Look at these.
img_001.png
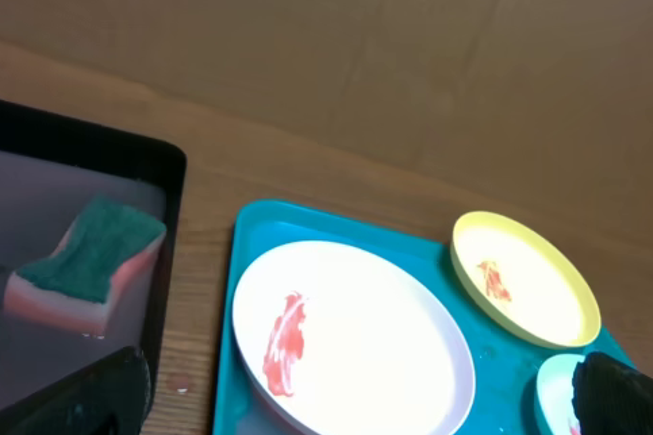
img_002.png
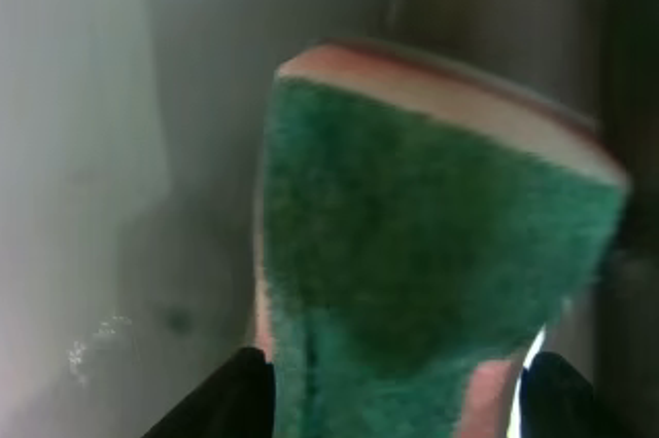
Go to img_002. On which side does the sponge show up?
right
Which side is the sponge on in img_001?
left
